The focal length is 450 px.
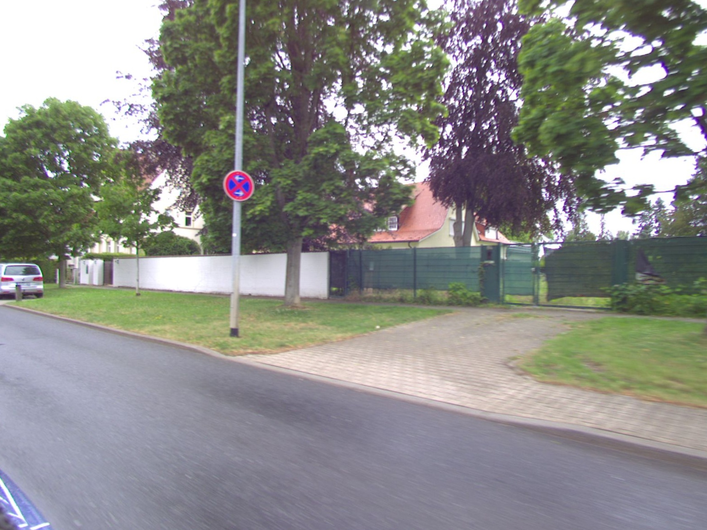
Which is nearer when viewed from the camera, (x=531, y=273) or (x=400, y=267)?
(x=531, y=273)

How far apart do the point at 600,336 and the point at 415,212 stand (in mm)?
29813

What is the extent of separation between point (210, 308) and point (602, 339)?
40.5 ft

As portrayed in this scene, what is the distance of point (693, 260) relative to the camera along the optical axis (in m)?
10.5

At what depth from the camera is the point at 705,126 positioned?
689 centimetres

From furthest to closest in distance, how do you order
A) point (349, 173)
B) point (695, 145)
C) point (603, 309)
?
point (603, 309)
point (349, 173)
point (695, 145)

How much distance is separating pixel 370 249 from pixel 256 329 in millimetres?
9723

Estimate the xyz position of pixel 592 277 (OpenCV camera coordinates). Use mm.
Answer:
(6429, 316, 12040)

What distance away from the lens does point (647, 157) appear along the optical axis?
21.6 feet

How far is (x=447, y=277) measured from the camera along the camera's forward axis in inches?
588

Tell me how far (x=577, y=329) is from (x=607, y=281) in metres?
4.07

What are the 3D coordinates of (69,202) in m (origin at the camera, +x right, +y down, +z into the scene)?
(-15.67, -3.39, 25.43)

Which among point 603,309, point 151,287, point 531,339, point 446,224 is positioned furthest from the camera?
point 446,224

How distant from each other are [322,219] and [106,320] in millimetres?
6763

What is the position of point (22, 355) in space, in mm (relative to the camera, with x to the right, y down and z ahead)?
(-5790, 1549, 8111)

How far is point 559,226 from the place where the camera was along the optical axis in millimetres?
29684

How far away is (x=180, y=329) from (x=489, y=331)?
6.80 metres

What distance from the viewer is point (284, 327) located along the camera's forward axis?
34.2 ft

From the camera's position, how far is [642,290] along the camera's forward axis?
10997 millimetres

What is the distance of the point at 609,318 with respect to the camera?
9595 millimetres

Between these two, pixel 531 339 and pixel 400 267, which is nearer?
pixel 531 339

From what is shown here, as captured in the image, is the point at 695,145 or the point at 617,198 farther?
the point at 617,198

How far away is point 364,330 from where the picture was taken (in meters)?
10.0
